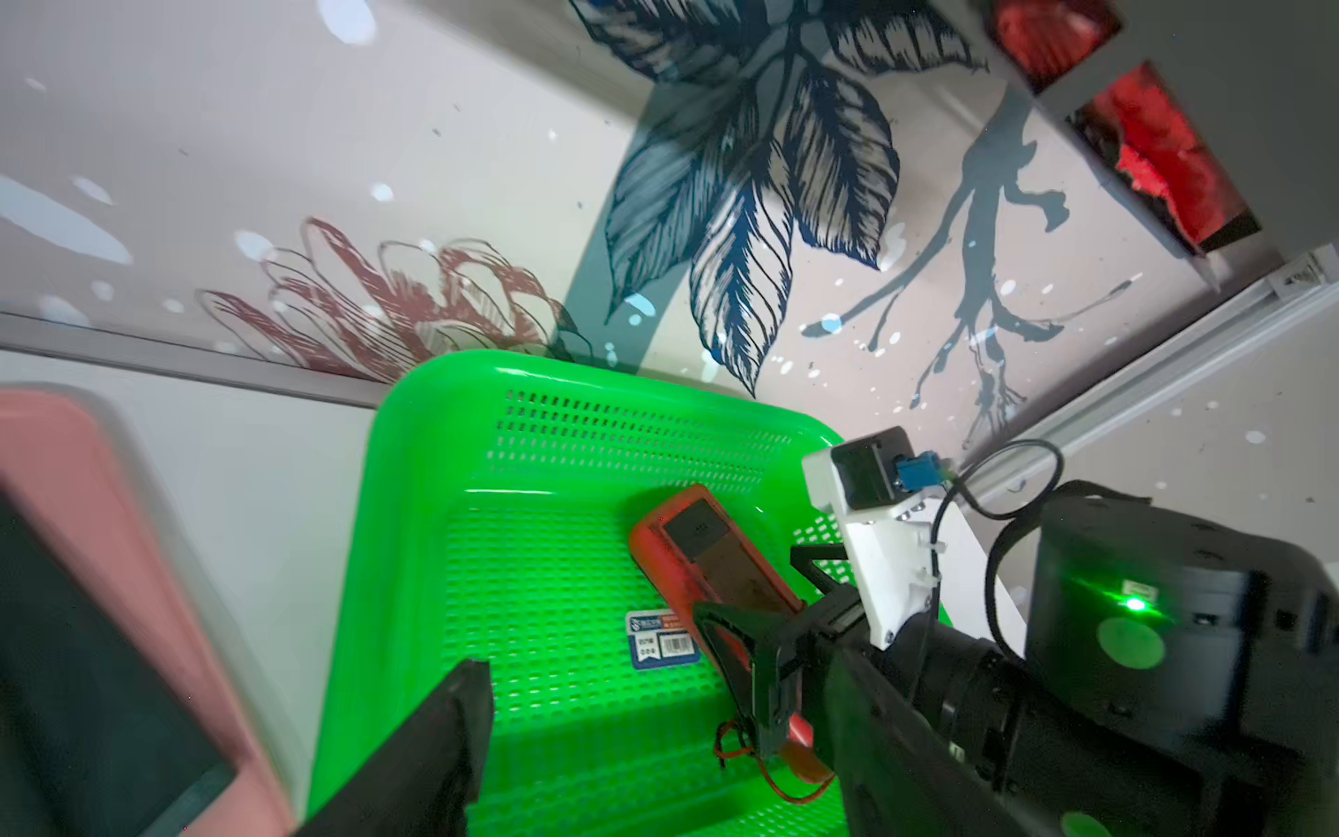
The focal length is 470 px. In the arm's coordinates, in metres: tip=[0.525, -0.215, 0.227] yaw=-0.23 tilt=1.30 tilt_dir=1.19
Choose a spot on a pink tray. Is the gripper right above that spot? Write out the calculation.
Pink tray: at (123, 579)
Where the gripper would land: (450, 813)
Error right in the picture ≈ -0.166 m
Error up in the picture ≈ 0.068 m
Picture right, in the arm's axes = (cos(yaw), sin(yaw)) = (cos(-0.23), sin(-0.23)) = (0.974, -0.228)
Picture up, in the arm's axes = (-sin(yaw), cos(yaw)) = (0.228, 0.974)
Move = error right * picture right + error up * picture up = -0.166 * (0.974, -0.228) + 0.068 * (0.228, 0.974) = (-0.146, 0.104) m
New position = tip + move = (0.525, -0.215) + (-0.146, 0.104) = (0.379, -0.111) m
Distance to move = sqrt((-0.146)^2 + 0.104^2) = 0.179 m
Lined up (within 0.02 m)? 0.179 >= 0.02, so no
